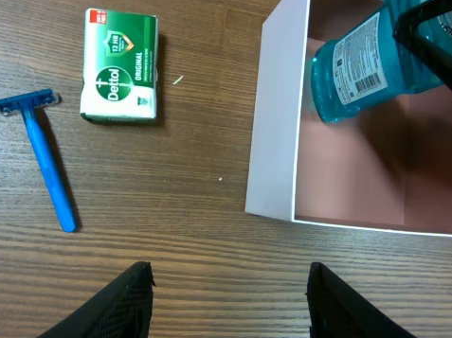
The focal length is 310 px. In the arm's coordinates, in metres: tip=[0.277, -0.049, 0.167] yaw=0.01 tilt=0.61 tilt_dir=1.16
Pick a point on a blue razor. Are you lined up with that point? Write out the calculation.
Blue razor: at (24, 102)
Spot straight below the gripper: (172, 225)
Error right in the picture ≈ -0.117 m
Error up in the picture ≈ 0.094 m
Picture right, in the arm's axes = (cos(yaw), sin(yaw)) = (cos(0.01), sin(0.01)) = (1.000, 0.010)
Picture up, in the arm's axes = (-sin(yaw), cos(yaw)) = (-0.010, 1.000)
Move = error right × picture right + error up × picture up = -0.117 × (1.000, 0.010) + 0.094 × (-0.010, 1.000) = (-0.118, 0.093) m
Goal = tip + move = (0.277, -0.049) + (-0.118, 0.093) = (0.159, 0.044) m
Distance to move = √((-0.118)² + 0.093²) = 0.150 m
Lined up (within 0.02 m)? 0.150 ≥ 0.02, so no
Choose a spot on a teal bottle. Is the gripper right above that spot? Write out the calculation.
Teal bottle: at (367, 71)
Spot straight below the gripper: (172, 225)
Error right in the picture ≈ 0.141 m
Error up in the picture ≈ 0.126 m
Picture right, in the arm's axes = (cos(yaw), sin(yaw)) = (cos(0.01), sin(0.01)) = (1.000, 0.010)
Picture up, in the arm's axes = (-sin(yaw), cos(yaw)) = (-0.010, 1.000)
Move = error right × picture right + error up × picture up = 0.141 × (1.000, 0.010) + 0.126 × (-0.010, 1.000) = (0.140, 0.127) m
Goal = tip + move = (0.277, -0.049) + (0.140, 0.127) = (0.417, 0.078) m
Distance to move = √(0.140² + 0.127²) = 0.189 m
Lined up (within 0.02 m)? 0.189 ≥ 0.02, so no
